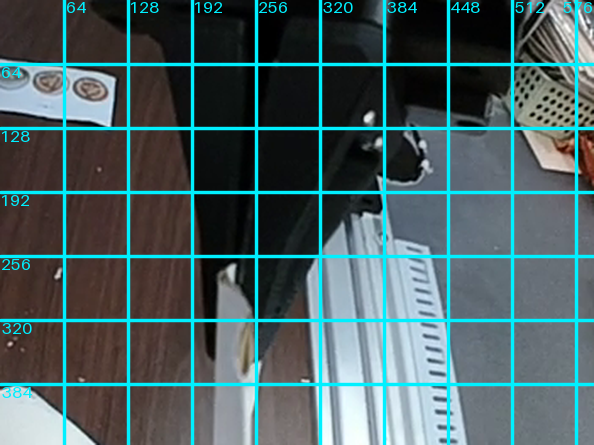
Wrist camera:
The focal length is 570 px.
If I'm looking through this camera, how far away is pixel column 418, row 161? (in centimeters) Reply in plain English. That's 58.9 cm.
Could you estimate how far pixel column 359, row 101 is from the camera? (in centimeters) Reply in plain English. Looks like 10.6 cm.
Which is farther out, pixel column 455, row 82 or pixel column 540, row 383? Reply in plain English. Pixel column 540, row 383 is the farther one.
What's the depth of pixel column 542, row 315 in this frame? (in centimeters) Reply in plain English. Estimated at 53.5 cm.
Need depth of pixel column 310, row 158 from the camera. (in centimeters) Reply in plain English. Roughly 11.2 cm.
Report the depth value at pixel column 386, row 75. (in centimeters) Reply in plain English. The depth is 11.0 cm.
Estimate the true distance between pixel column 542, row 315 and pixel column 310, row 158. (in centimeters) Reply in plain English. Just about 50.0 cm.
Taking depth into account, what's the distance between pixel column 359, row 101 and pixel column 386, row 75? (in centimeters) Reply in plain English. About 1.0 cm.
